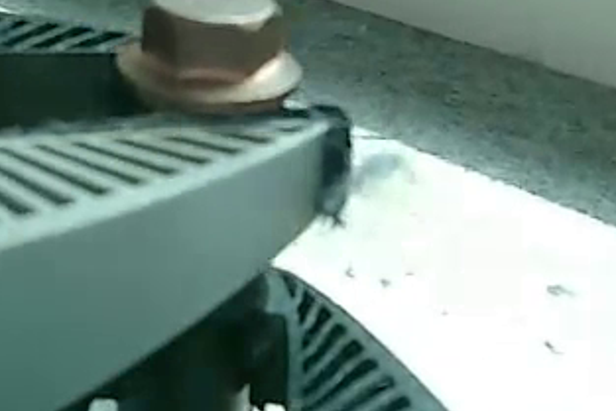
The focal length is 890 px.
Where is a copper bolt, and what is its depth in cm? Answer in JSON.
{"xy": [209, 56], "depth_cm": 10.3}
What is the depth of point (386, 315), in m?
0.311
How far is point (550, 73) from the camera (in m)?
0.475
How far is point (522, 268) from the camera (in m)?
0.336
